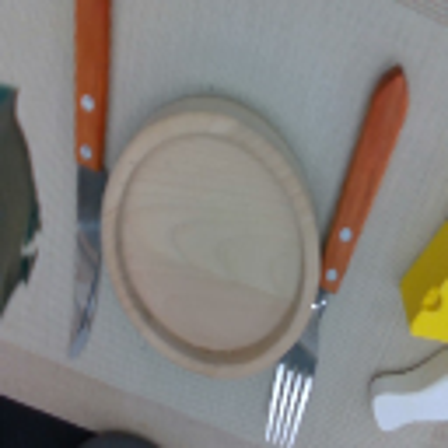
[request] Where the round wooden plate at (211, 246) currently is, that's where the orange handle at (386, 113) should go; what's the move in the camera's left/right, up/down and forward/back directions? I need it in cm.
[reply] 8.6 centimeters to the left, 5.0 centimeters down and 4.5 centimeters forward
[request] Does the round wooden plate at (211, 246) have a width larger than 30 centimeters? Write 1 for yes and 0 for no.
[reply] 0
